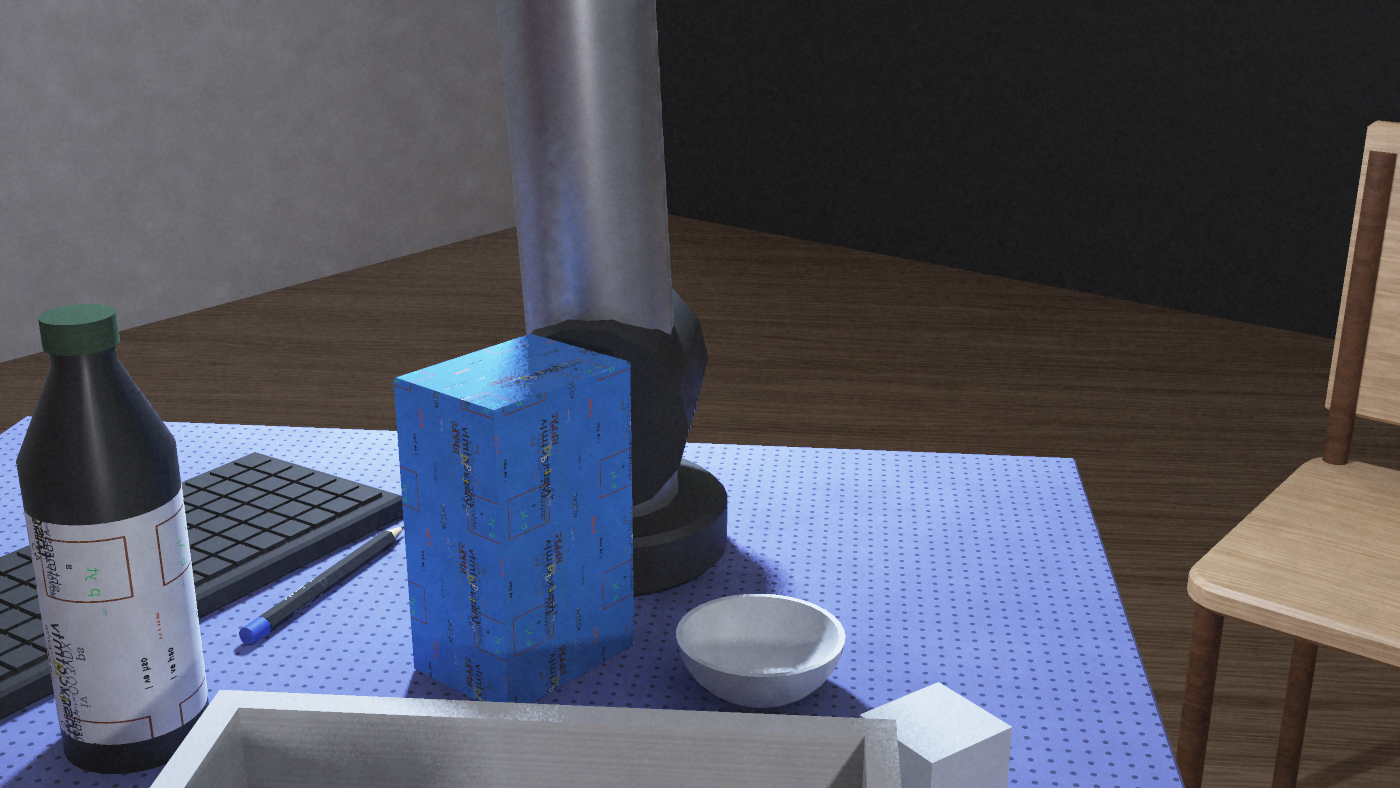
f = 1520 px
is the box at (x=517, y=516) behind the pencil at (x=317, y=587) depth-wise No
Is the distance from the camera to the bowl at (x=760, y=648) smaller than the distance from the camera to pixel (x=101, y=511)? No
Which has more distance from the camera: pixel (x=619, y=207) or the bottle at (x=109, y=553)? Pixel (x=619, y=207)
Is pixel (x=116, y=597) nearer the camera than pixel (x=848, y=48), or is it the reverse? Pixel (x=116, y=597)
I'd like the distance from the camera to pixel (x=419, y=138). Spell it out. Four thousand three hundred forty-two millimetres
